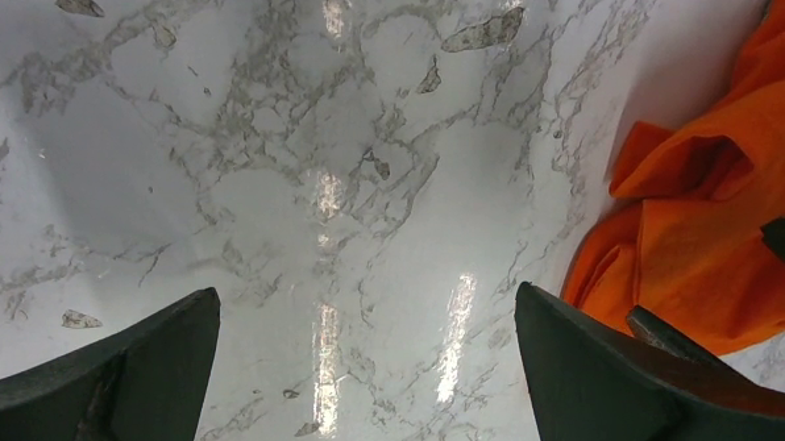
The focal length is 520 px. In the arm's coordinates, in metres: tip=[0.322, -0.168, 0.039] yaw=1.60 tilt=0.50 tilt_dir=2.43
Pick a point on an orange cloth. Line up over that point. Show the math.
Orange cloth: pixel (684, 254)
Spot straight below the gripper: (335, 250)
Gap right in the image ≈ 0.139 m
Gap up in the image ≈ -0.019 m
Image right, in the arm's axes = (cos(yaw), sin(yaw)) = (cos(1.60), sin(1.60)) = (-0.029, 1.000)
Image up, in the arm's axes = (-sin(yaw), cos(yaw)) = (-1.000, -0.029)
Move = gap right * image right + gap up * image up = 0.139 * (-0.029, 1.000) + (-0.019) * (-1.000, -0.029) = (0.015, 0.140) m
Goal = tip + move = (0.322, -0.168) + (0.015, 0.140) = (0.337, -0.028) m
Distance to move = sqrt(0.015^2 + 0.140^2) = 0.141 m
Lined up before the move (within 0.02 m)? 0.141 >= 0.02, so no
